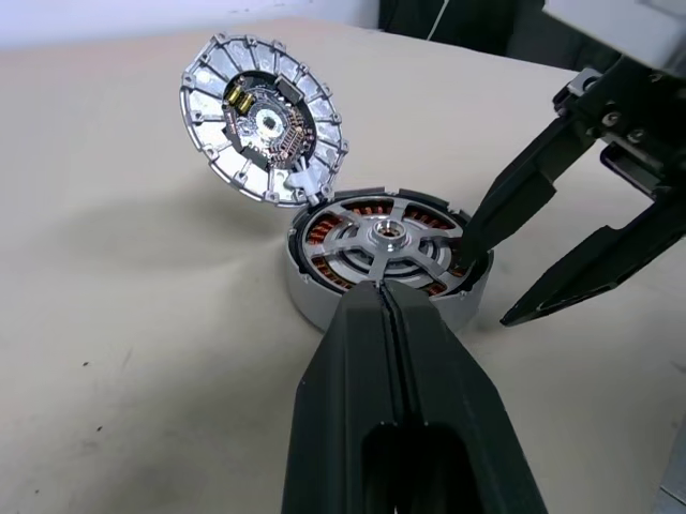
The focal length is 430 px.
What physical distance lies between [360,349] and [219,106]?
15.9 centimetres

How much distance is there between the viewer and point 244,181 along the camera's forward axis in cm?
18.7

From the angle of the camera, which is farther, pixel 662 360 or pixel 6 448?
pixel 662 360

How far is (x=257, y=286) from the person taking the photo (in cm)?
20.0

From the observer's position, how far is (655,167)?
0.14 m

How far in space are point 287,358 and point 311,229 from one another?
0.06 metres

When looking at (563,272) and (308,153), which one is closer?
(563,272)

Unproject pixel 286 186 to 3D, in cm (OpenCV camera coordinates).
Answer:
(-2.7, -3.6, 20.2)

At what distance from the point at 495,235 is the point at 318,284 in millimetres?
78

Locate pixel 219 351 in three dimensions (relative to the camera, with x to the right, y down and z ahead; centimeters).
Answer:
(-4.9, 3.6, 16.8)

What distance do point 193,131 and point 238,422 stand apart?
120 millimetres

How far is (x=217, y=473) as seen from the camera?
12.8cm

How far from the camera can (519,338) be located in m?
0.18

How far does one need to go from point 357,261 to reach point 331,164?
6.8 cm

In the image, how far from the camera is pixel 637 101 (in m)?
0.14

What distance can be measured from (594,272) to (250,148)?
0.503 feet

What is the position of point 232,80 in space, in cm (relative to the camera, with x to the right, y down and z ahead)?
(-5.3, -8.6, 19.9)

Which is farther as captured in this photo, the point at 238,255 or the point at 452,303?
the point at 238,255

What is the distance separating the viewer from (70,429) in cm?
13.7

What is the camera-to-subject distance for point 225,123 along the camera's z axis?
0.19 metres

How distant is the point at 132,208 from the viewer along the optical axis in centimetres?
24.1
